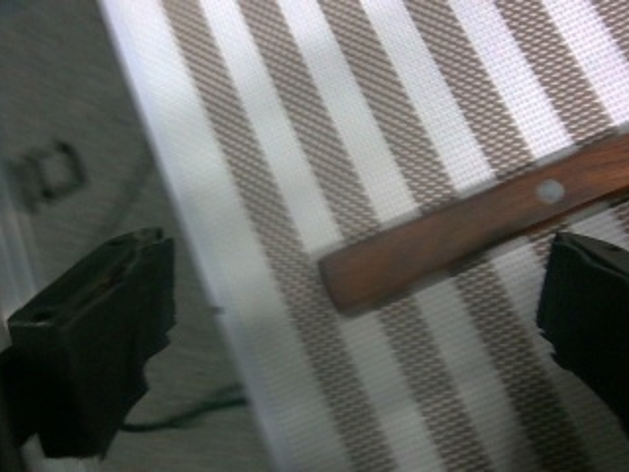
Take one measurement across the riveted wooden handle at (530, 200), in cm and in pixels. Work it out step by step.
Actual span: about 1.3 cm
Edges: (520, 175), (540, 222)
Span in pixels = sqrt((540 - 520)^2 + (222 - 175)^2) = 51 px
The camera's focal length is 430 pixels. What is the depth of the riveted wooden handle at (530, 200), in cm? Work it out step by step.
Depth = focal length * actual span / span in pixels = 430 * 1.3 / 51 = 11.0 cm
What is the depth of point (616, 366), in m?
0.072
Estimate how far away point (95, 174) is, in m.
0.834
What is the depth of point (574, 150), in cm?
11.5
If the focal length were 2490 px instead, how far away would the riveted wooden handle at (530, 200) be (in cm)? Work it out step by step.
Depth = focal length * actual span / span in pixels = 2490 * 1.3 / 51 = 63.5 cm
